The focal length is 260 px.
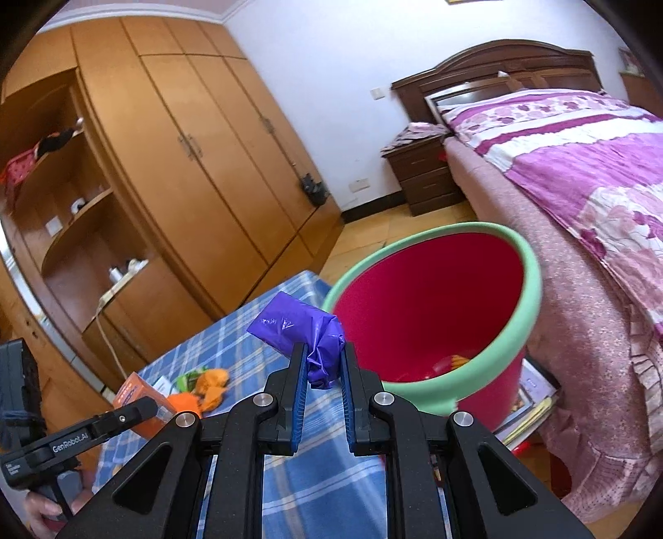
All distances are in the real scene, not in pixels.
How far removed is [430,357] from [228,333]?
377mm

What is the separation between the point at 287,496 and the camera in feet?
0.524

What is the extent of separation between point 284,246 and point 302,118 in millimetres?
1234

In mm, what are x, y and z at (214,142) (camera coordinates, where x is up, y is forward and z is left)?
(768, 1141, 601)

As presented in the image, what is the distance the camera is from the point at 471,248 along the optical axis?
0.962 ft

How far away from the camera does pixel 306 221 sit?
5.804 ft

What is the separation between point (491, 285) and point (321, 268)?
1563 millimetres

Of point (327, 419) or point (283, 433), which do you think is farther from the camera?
point (327, 419)

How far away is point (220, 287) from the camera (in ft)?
3.437

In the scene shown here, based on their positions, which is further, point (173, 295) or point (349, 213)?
point (349, 213)

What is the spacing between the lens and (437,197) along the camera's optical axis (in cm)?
163.3

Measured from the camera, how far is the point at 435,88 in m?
1.358

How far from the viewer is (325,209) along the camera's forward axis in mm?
2051

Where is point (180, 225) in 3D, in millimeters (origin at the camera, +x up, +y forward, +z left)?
(242, 920, 602)

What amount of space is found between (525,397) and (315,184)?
1.874 m

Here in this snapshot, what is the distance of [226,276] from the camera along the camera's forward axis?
1.090 metres

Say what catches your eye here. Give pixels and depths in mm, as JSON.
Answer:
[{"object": "red bin", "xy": [431, 299], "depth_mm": 375}, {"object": "purple plastic wrapper", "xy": [304, 331], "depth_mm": 123}]

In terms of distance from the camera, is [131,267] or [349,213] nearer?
[131,267]
